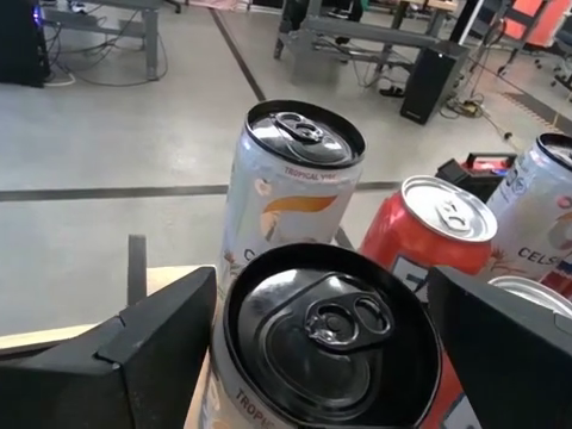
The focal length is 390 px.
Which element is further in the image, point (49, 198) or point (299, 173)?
point (49, 198)

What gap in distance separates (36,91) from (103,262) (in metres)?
1.472

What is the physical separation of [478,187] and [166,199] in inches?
61.88

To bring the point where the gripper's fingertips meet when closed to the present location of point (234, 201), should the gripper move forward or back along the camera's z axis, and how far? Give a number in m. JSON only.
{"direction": "forward", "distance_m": 0.063}

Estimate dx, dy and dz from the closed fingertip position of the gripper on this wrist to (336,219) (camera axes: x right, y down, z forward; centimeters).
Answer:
(1.1, -1.8, 6.0)

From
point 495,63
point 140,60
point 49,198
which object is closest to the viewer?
point 49,198

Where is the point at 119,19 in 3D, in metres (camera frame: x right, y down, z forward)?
(-1.201, -1.409, 2.797)

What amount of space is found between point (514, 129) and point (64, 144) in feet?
12.288

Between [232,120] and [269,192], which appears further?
[232,120]

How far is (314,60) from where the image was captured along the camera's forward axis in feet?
12.461

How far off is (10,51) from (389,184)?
7.795 ft

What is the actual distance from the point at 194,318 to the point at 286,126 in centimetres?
10.2

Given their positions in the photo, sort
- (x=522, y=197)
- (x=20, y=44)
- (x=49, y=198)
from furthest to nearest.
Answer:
(x=20, y=44), (x=49, y=198), (x=522, y=197)

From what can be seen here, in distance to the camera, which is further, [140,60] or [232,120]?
[140,60]

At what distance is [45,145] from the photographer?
6.388ft

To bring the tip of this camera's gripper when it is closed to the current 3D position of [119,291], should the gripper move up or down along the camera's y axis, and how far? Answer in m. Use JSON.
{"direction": "down", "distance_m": 0.261}

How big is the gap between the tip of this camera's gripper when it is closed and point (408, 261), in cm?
10.7

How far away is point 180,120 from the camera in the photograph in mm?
2430

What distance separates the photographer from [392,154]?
2780 millimetres

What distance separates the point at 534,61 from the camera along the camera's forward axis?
513.9 cm

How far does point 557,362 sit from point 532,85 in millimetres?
5704

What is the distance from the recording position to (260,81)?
319.8 centimetres

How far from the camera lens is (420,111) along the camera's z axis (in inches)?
130.05

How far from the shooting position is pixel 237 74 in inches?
125.49

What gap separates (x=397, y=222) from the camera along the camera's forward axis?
20.6cm

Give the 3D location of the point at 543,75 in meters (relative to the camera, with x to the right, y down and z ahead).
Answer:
(3.358, -1.805, 4.940)

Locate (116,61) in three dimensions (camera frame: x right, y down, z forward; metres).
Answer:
(-1.250, -1.128, 2.852)
